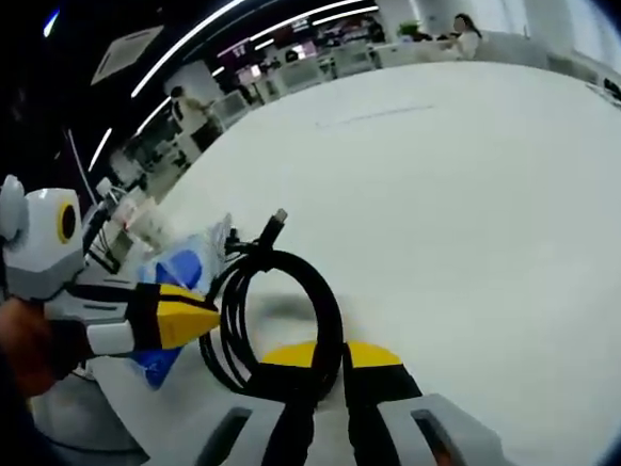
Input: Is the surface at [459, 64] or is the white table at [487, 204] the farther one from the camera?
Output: Probably the surface at [459, 64].
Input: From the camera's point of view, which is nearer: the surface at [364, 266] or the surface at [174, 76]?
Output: The surface at [364, 266] sits closer.
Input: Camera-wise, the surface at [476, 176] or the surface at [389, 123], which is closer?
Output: The surface at [476, 176] is nearer.
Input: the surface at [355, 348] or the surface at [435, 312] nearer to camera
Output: I'd say the surface at [355, 348].
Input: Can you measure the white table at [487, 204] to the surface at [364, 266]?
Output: The distance is about 0.128 m.
